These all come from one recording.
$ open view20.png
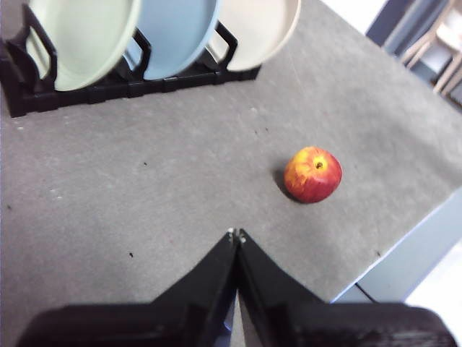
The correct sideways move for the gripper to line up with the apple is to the right.
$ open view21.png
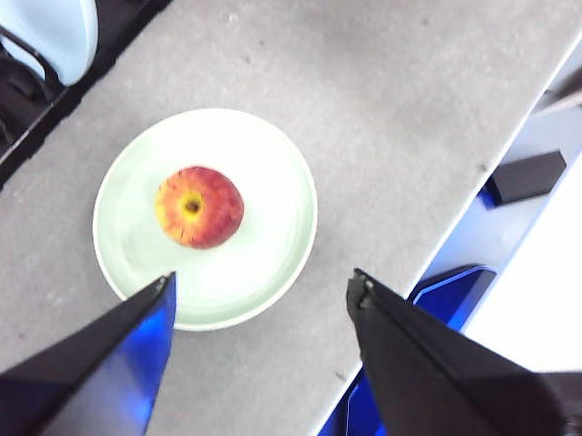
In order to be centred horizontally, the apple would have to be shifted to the right.
